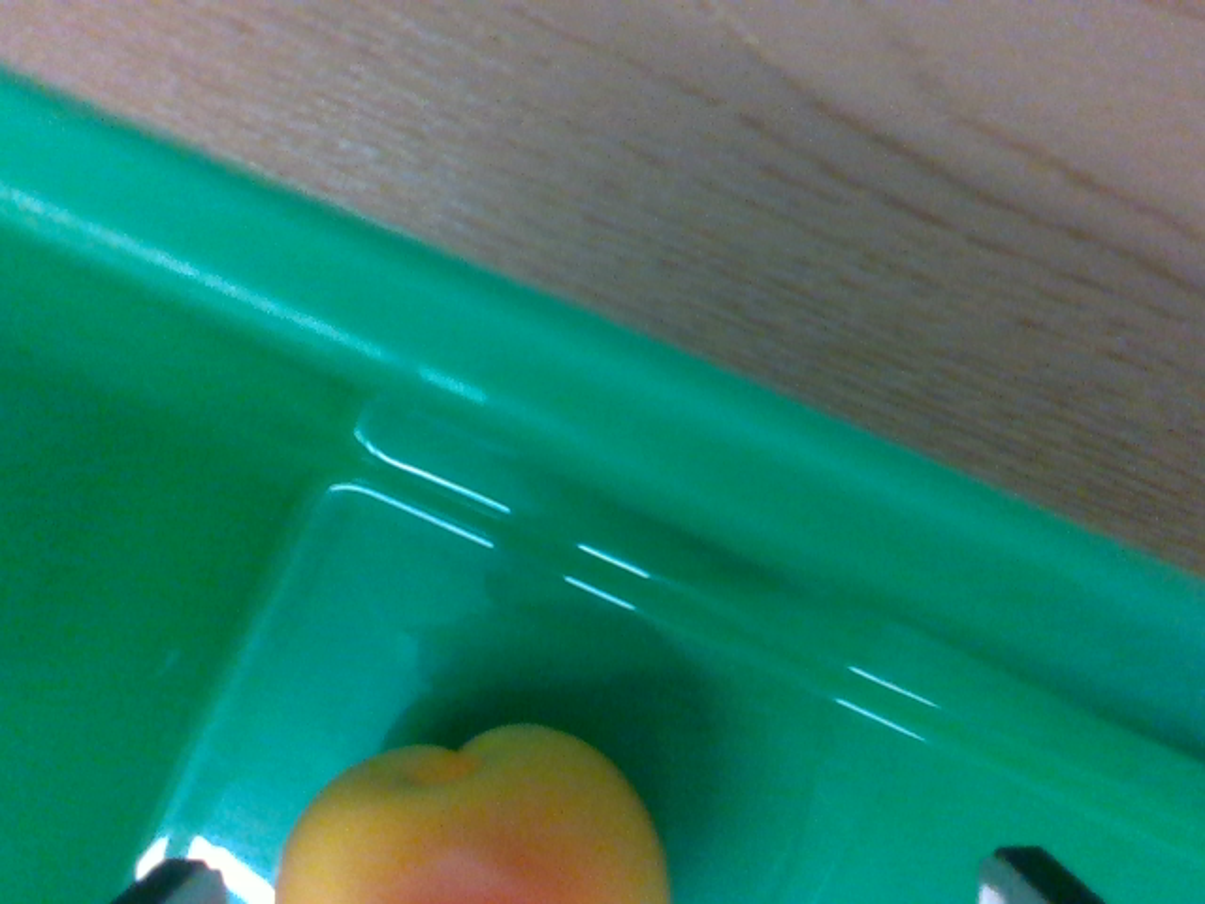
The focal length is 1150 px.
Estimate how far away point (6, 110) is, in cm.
9.2
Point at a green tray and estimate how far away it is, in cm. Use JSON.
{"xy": [349, 498], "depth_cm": 21.8}
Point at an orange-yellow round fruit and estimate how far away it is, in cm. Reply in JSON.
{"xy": [516, 818], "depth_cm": 17.1}
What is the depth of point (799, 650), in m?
0.21
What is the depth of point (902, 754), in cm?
21.3
